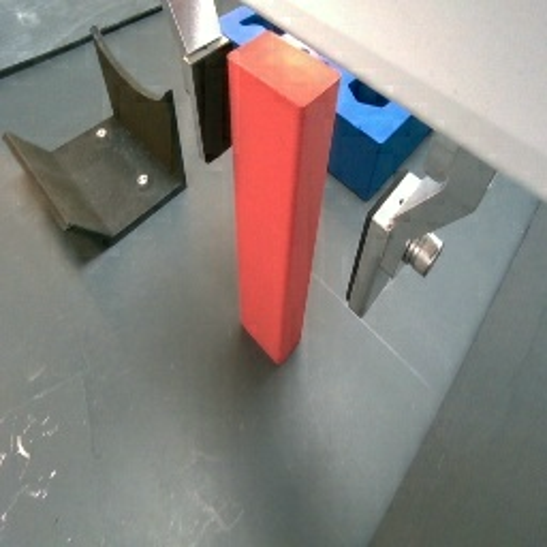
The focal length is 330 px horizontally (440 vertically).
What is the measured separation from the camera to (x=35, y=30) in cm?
41.5

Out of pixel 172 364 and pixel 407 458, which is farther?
pixel 172 364

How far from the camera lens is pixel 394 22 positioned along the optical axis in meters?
0.07

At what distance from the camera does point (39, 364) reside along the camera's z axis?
0.23 metres

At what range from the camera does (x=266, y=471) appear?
20.2 cm

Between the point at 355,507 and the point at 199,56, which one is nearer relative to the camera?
the point at 199,56

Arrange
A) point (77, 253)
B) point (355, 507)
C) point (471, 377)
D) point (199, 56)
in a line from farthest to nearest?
1. point (77, 253)
2. point (471, 377)
3. point (355, 507)
4. point (199, 56)

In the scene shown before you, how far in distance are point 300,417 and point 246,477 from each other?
44mm

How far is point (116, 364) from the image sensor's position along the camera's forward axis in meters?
0.23

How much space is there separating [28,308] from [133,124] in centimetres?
15.8

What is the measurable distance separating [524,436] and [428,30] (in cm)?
17.7

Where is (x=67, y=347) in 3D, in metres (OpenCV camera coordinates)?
(-0.143, 0.040, 0.237)

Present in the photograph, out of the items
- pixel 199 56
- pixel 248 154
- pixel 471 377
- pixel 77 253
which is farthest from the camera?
pixel 77 253

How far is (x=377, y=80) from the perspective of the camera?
0.08 meters

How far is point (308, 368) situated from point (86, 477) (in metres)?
0.15

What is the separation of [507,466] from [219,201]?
0.25 m

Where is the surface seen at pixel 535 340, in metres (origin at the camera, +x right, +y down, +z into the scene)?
(0.169, 0.032, 0.209)

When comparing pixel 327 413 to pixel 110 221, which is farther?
pixel 110 221

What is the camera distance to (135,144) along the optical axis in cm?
33.4

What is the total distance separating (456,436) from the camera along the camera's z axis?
0.19m

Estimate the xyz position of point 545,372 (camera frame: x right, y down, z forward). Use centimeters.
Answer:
(15.9, 4.3, 18.9)

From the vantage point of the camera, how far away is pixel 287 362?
23.6 centimetres

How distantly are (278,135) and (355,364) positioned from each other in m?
0.15
